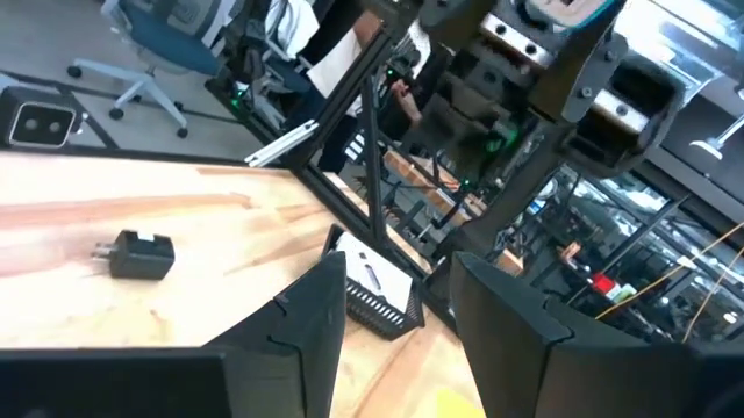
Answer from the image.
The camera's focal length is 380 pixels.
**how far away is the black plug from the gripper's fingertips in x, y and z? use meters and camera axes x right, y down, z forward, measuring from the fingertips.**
(-0.193, 0.020, 0.191)

